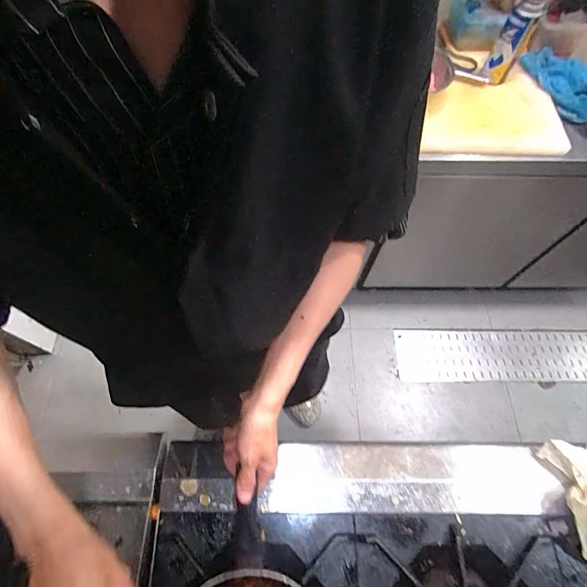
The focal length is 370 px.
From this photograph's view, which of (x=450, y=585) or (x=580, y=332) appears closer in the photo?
(x=450, y=585)

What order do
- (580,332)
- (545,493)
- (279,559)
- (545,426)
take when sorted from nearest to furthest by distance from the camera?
(279,559)
(545,493)
(545,426)
(580,332)

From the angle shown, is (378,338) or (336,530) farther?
(378,338)

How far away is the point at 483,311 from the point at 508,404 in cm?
44.1

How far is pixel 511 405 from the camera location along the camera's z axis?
5.185ft

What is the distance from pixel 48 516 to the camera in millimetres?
321

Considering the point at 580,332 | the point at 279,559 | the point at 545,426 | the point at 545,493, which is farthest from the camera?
the point at 580,332

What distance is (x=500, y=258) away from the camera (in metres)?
1.76

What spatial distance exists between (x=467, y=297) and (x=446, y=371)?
0.43 metres

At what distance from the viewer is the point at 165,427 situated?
627mm

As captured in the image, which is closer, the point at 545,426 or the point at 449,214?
the point at 545,426

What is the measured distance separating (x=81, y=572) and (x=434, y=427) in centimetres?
143.3

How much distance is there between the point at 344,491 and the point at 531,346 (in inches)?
60.67

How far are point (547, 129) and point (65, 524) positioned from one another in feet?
4.19

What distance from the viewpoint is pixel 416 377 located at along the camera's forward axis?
1.61 metres

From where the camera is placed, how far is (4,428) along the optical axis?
1.106 feet

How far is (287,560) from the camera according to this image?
1.784 ft

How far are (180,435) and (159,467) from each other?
0.190ft

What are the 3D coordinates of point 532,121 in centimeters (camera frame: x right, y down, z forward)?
(63.9, -46.0, 101.0)

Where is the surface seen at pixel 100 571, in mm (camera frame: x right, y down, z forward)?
(-175, 252, 323)

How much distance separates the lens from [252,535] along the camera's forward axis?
49.1 centimetres

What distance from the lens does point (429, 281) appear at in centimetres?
202.7

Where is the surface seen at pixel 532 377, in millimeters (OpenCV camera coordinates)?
(1062, 377, 1671)
